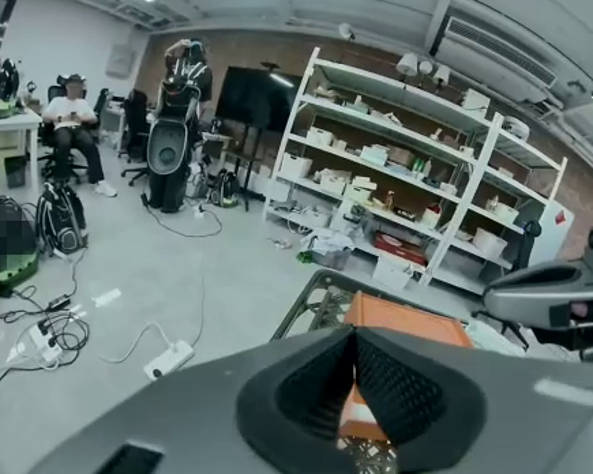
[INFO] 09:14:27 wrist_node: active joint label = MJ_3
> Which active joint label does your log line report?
The log line reports the active joint label as MJ_3.
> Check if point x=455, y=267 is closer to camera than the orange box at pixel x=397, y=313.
No
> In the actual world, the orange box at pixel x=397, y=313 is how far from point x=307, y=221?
Approx. 1.92 m
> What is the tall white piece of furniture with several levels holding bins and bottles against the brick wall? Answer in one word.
Shelf
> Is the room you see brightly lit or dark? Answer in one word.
Bright
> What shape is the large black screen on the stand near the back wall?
A flat rectangle
